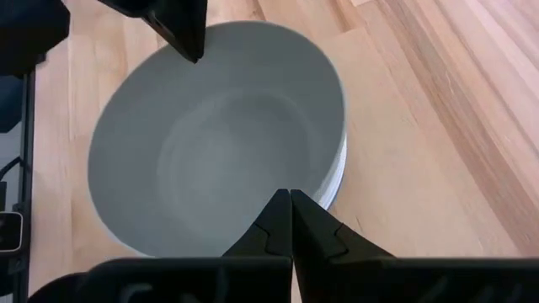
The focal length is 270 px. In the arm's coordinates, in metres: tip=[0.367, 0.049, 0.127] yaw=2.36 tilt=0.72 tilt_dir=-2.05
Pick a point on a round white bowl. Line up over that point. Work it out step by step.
Round white bowl: pixel (220, 131)
Spot straight below the gripper: (321, 223)
Gap right in the image ≈ -0.077 m
Gap up in the image ≈ 0.075 m
Image right, in the arm's axes = (cos(yaw), sin(yaw)) = (cos(2.36), sin(2.36)) = (-0.710, 0.704)
Image up, in the arm's axes = (-sin(yaw), cos(yaw)) = (-0.704, -0.710)
Move = gap right × image right + gap up × image up = -0.077 × (-0.710, 0.704) + 0.075 × (-0.704, -0.710) = (0.002, -0.107) m
New position = tip + move = (0.367, 0.049) + (0.002, -0.107) = (0.369, -0.058) m
Length of the move = √(0.002² + (-0.107)²) = 0.107 m
Lined up before the move (within 0.02 m)? 0.107 ≥ 0.02, so no
